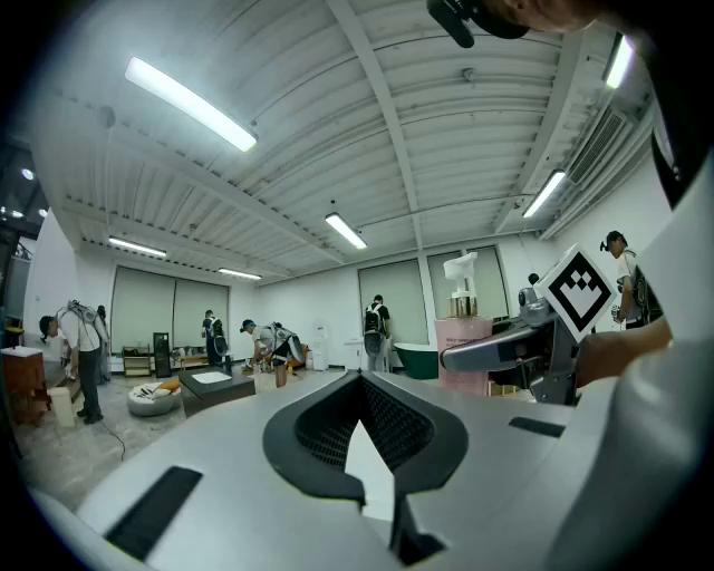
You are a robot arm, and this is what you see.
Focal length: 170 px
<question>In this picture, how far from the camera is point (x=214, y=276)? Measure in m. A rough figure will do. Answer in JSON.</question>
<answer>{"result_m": 4.5}</answer>
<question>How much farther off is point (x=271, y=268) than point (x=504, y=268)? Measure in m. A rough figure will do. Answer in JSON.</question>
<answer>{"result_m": 1.5}</answer>
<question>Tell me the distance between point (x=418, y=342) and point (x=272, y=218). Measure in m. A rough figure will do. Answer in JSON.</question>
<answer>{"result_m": 3.8}</answer>
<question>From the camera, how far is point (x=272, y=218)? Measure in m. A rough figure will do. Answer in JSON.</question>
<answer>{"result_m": 2.3}</answer>
